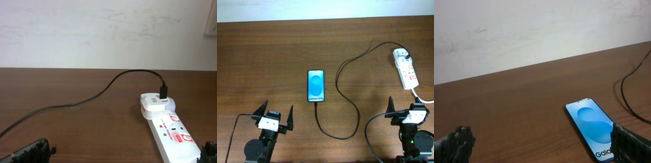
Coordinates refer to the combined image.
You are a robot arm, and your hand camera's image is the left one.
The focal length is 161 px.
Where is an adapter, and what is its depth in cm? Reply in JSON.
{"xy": [158, 104], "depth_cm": 33.2}
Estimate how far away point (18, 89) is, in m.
0.464
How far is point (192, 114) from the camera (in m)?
0.400
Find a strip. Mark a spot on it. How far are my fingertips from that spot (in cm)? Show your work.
Where the fingertips would meet: at (127, 147), depth ~ 9.5 cm
Strip: at (172, 139), depth ~ 29.1 cm
Ahead = object depth - fingertip depth = 29.1 - 9.5 = 19.6 cm
Right of the fingertips ~ 8.2 cm
Down from the fingertips ~ 5.7 cm
Total distance = sqrt(ahead**2 + right**2 + down**2) = sqrt(19.6**2 + 8.2**2 + 5.7**2) = 22.0 cm
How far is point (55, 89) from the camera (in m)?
0.472
